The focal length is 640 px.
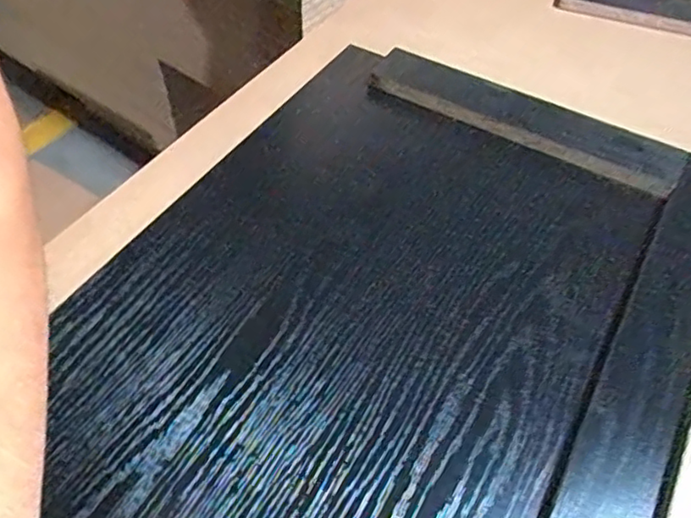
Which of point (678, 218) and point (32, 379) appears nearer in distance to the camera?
point (32, 379)

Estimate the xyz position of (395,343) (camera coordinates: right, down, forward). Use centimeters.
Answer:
(3.5, 5.8, 44.6)

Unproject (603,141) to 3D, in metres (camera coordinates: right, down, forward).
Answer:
(0.216, -0.098, 0.537)

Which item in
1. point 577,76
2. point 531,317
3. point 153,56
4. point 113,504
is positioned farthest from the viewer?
point 153,56

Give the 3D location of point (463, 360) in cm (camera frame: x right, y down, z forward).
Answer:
(8.0, 6.9, 43.6)

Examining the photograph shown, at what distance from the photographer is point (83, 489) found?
378 millimetres

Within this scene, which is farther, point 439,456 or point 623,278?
point 623,278

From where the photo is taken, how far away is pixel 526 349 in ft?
1.45

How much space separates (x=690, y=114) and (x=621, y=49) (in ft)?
0.44

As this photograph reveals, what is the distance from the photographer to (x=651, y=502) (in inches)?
13.89

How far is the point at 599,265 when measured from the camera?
0.47 m

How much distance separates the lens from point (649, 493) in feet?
1.17

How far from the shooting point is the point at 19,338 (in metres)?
0.25

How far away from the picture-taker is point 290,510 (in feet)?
1.22

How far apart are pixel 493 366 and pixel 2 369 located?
299 mm

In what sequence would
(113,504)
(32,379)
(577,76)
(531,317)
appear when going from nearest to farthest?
(32,379)
(113,504)
(531,317)
(577,76)

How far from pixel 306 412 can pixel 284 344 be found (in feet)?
0.20

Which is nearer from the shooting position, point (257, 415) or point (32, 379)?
point (32, 379)

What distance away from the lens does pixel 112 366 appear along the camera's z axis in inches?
16.99

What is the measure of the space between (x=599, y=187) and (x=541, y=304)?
129 mm

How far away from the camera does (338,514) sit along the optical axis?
0.37 metres

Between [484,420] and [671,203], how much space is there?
0.24 m

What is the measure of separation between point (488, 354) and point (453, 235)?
112mm
